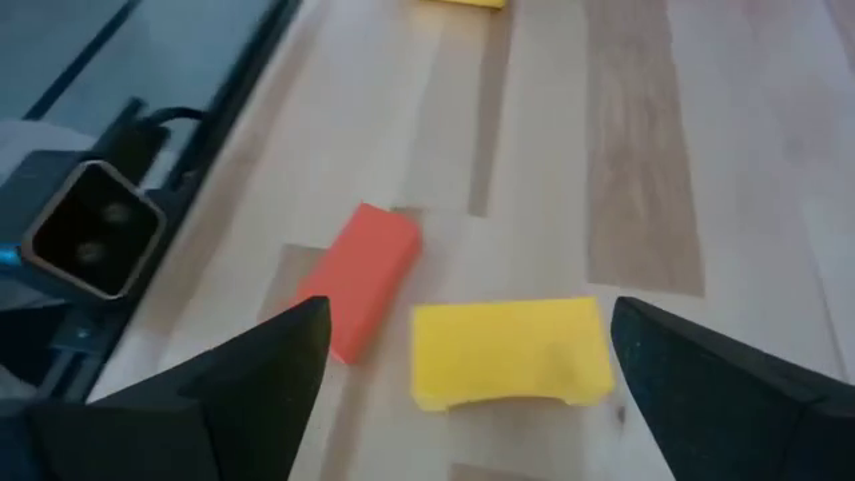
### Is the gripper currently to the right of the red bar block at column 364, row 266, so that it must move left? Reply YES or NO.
YES

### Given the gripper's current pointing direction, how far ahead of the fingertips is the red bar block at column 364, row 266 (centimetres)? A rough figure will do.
6 centimetres

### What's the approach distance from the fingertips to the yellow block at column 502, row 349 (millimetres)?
19 millimetres

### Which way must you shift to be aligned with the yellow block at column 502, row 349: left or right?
Right

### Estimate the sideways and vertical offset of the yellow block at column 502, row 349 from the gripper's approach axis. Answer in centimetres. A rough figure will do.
1 centimetre right, 2 centimetres down

